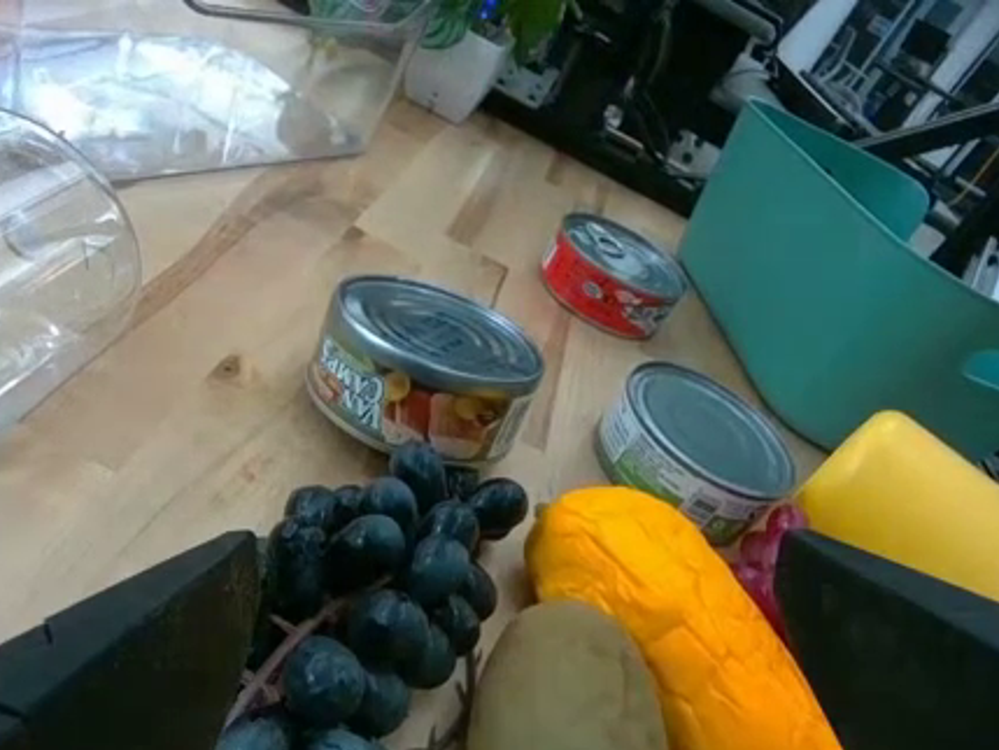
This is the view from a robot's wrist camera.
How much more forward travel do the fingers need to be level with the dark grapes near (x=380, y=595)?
2.5 in
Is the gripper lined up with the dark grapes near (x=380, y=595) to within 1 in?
no
